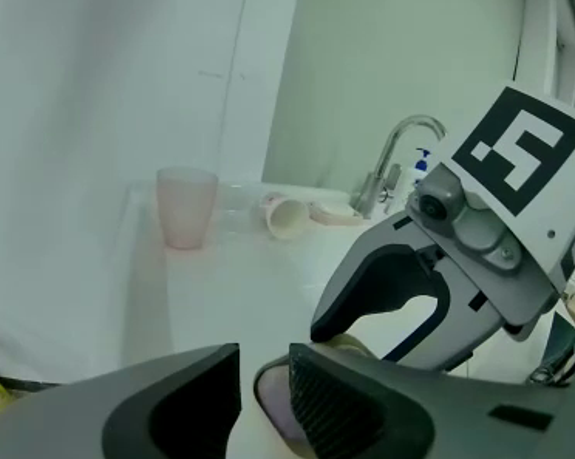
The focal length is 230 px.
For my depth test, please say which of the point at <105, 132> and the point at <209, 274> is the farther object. the point at <105, 132>
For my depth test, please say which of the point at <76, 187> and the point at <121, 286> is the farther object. the point at <76, 187>
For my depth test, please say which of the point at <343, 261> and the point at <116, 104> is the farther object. the point at <116, 104>
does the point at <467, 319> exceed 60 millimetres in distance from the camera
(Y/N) Y
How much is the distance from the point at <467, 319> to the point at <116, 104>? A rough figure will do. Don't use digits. five hundred two millimetres
